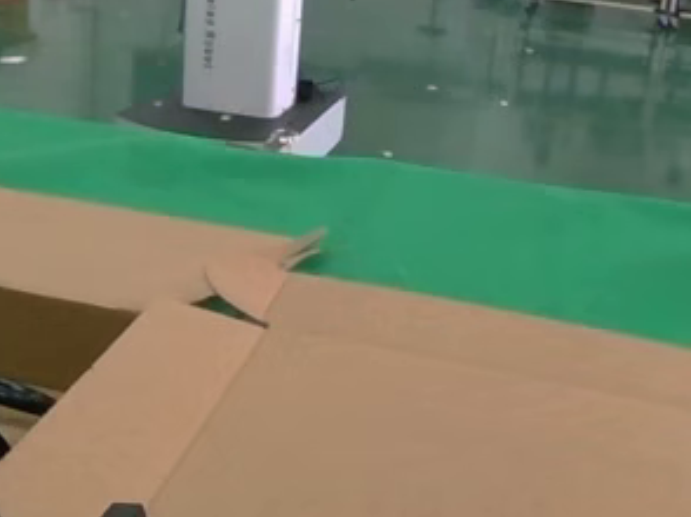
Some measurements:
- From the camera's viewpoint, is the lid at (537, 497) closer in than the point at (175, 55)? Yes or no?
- yes
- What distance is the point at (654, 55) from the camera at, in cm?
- 496.8 cm
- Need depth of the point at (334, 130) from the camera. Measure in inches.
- 112.4 in
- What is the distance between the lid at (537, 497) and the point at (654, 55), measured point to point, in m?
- 5.031 m
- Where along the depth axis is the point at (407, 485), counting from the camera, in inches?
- 14.7 in
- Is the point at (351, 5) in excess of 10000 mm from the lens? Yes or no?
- no
